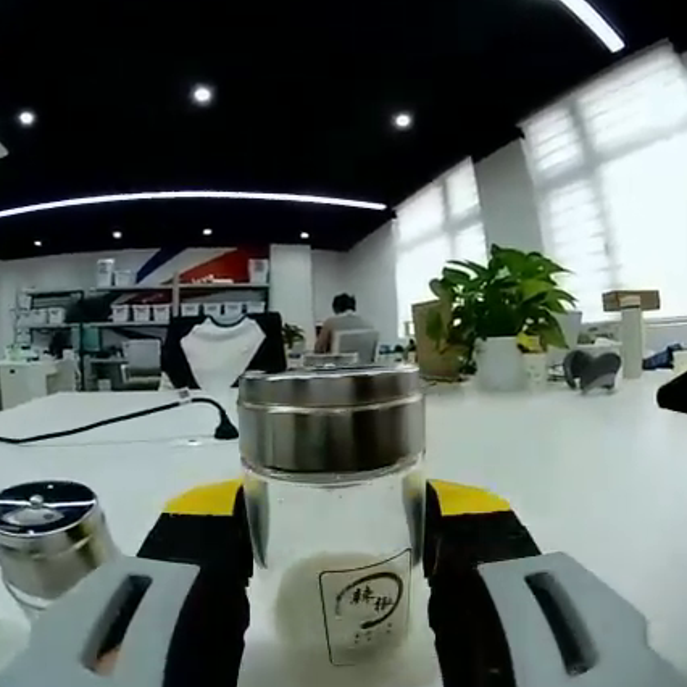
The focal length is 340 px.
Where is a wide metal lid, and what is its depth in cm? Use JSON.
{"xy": [331, 418], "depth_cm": 7.7}
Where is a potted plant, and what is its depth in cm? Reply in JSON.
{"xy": [507, 297], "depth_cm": 71.8}
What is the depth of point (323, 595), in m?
0.073
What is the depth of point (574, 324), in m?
1.137
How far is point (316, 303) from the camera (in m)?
5.481
